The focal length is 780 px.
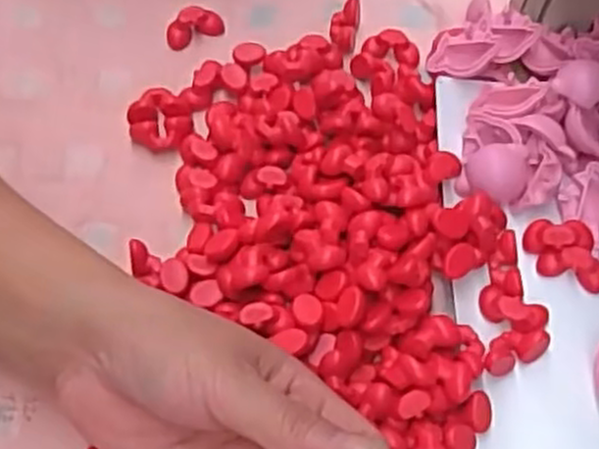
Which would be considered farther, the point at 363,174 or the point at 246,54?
the point at 246,54

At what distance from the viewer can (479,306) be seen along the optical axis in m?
0.358

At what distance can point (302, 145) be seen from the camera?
388 mm

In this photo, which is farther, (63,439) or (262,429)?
(63,439)

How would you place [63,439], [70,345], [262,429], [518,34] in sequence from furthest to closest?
[518,34]
[63,439]
[70,345]
[262,429]

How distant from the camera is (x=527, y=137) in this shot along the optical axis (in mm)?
370

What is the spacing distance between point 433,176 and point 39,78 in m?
0.214

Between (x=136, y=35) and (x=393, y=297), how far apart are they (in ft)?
0.691

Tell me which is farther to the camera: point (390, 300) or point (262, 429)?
point (390, 300)

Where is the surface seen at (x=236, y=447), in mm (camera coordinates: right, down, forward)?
(-24, 85, 297)

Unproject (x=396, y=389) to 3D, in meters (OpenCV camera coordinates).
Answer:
(0.041, 0.070, 0.331)

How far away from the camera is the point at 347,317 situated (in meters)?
0.335

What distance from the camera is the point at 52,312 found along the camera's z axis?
0.971 feet

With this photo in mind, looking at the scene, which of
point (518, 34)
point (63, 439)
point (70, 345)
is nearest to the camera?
point (70, 345)

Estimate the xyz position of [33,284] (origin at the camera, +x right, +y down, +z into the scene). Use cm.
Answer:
(-10.1, 2.3, 30.2)

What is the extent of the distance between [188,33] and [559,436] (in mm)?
279

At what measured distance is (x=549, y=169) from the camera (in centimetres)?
36.4

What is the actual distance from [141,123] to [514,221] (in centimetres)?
19.1

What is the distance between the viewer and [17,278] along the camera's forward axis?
0.304 meters

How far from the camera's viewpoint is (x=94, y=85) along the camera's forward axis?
420mm

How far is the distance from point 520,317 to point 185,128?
0.189 m

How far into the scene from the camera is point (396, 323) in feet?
1.134

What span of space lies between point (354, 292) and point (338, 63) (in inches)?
5.72
